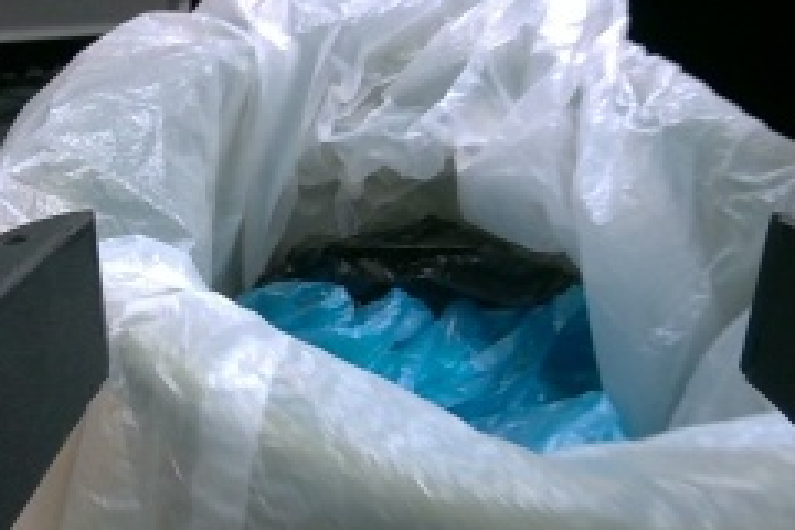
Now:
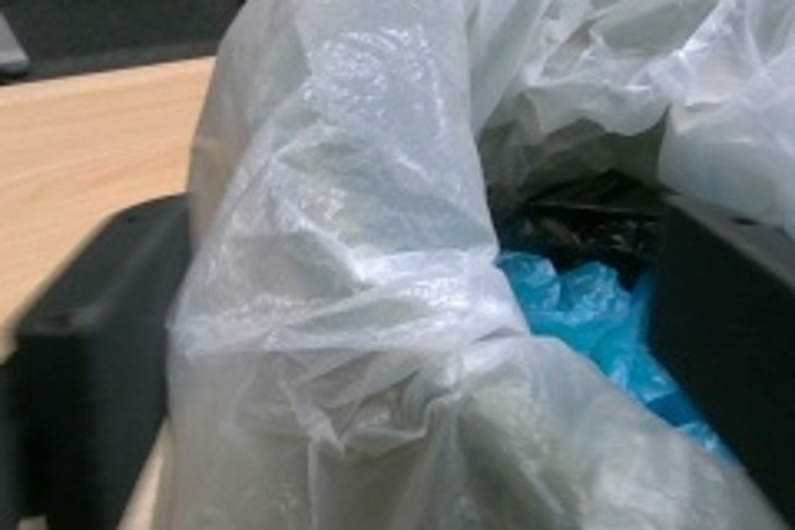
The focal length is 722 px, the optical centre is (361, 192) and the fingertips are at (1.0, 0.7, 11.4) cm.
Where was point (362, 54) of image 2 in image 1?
[98, 105]
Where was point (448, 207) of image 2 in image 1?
[153, 211]
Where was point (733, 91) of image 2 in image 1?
[492, 131]
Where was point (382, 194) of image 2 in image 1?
[95, 201]
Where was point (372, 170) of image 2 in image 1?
[86, 183]
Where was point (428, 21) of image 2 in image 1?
[169, 81]
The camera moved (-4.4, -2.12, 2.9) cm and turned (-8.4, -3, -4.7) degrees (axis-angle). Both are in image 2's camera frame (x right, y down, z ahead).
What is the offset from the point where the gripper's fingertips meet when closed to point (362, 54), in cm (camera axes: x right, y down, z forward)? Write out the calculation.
Match in image 1: (98, 105)
Lens distortion: small
Without the rotation = (98, 105) rotated by (8.4, 3, 4.7) degrees = (145, -23)
Shift in x = 145 - 362 = -217 px
Pixels from centre = 145 - 361 = -216 px
Depth = (focal length * move right - pixels from centre * move ahead) / shift = (722 * (-4.4) - (-216) * 2.9) / (-217) = (-3176.8 - (-626.4)) / (-217) = -2550.4 / (-217) = 11.8 cm
Right of the camera = (x - centre x) * depth / focal length = (362 - 361) * 11.8 / 722 = 0.0 cm
Down from the camera = (y - centre y) * depth / focal length = (54 - 192) * 11.8 / 722 = -2.3 cm
From the fingertips = (right, down, depth) - fingertips = (0.0, -2.3, 11.8) - (1.0, 0.7, 11.4) = (-1.0, -3.0, 0.4) cm
Between the fingers? no
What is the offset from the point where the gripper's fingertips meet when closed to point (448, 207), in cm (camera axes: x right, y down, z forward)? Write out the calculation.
Match in image 1: (153, 211)
Lens distortion: small
Without the rotation = (153, 211) rotated by (8.4, 3, 4.7) degrees = (195, 90)
Shift in x = 195 - 448 = -253 px
Pixels from centre = 195 - 361 = -166 px
Depth = (focal length * move right - pixels from centre * move ahead) / shift = (722 * (-4.4) - (-166) * 2.9) / (-253) = (-3176.8 - (-481.4)) / (-253) = -2695.4 / (-253) = 10.7 cm
Right of the camera = (x - centre x) * depth / focal length = (448 - 361) * 10.7 / 722 = 1.3 cm
Down from the camera = (y - centre y) * depth / focal length = (207 - 192) * 10.7 / 722 = 0.2 cm
From the fingertips = (right, down, depth) - fingertips = (1.3, 0.2, 10.7) - (1.0, 0.7, 11.4) = (0.3, -0.5, -0.7) cm
Between the fingers? yes
